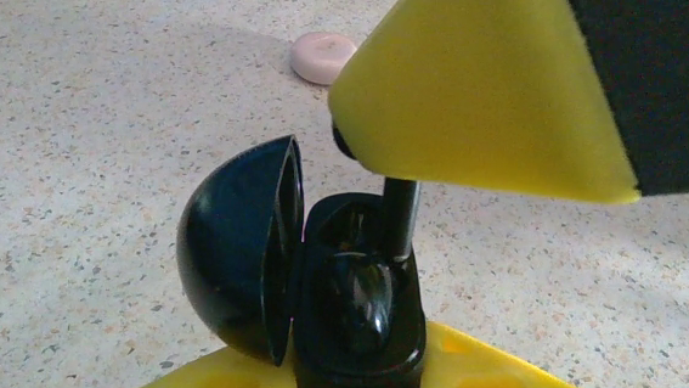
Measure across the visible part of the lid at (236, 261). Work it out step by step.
Actual span ~ 3.1 cm
Edge pixels: (226, 342), (250, 150)
Span in pixels = sqrt((250 - 226)**2 + (342 - 150)**2) = 193 px
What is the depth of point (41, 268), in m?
0.209
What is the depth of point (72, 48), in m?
0.326
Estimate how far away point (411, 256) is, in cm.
8.5
